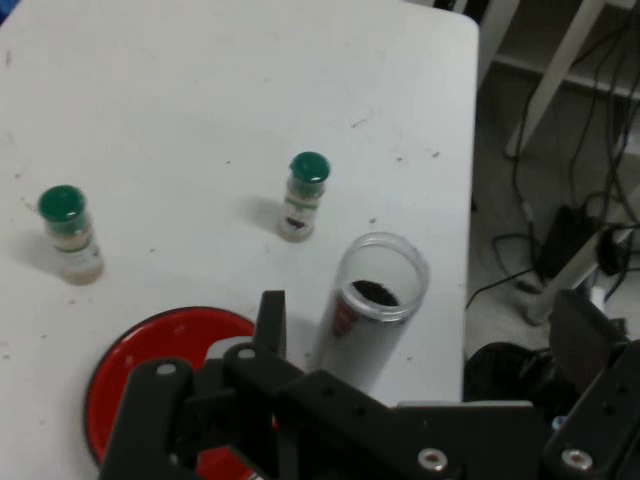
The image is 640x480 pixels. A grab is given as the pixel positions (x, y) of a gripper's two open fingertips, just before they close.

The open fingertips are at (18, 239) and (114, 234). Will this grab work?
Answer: Yes

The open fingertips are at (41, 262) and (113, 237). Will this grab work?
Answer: No

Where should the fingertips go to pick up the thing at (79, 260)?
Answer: [[32, 234], [104, 213]]

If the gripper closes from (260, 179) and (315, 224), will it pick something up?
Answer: No

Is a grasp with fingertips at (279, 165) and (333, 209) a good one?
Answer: Yes

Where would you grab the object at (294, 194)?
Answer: [[275, 181], [336, 193]]

